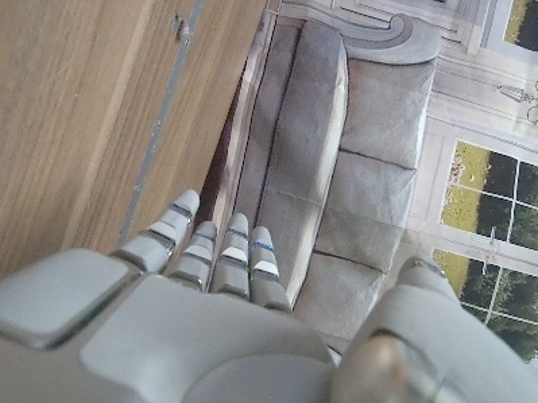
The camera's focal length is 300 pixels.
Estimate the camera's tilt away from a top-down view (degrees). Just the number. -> 89
